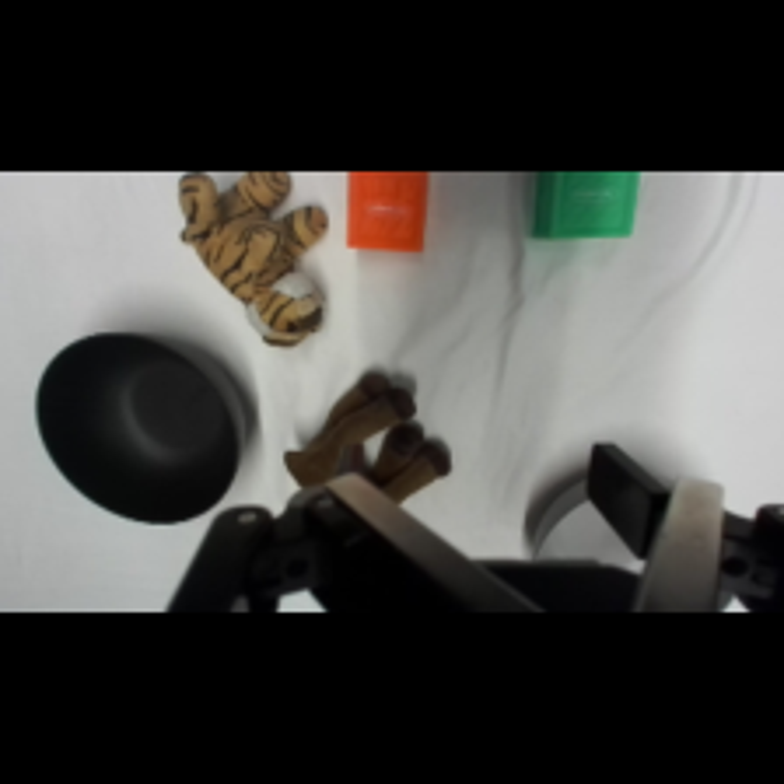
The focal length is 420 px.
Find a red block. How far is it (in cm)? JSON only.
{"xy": [386, 211], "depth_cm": 29.4}
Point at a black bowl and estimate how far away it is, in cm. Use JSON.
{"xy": [141, 425], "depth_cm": 42.1}
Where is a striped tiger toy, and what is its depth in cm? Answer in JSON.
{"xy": [250, 246], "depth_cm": 30.9}
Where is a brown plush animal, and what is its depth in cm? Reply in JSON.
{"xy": [348, 439], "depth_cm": 37.3}
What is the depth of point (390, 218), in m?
0.296
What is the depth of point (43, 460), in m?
0.448
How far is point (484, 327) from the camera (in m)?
0.364
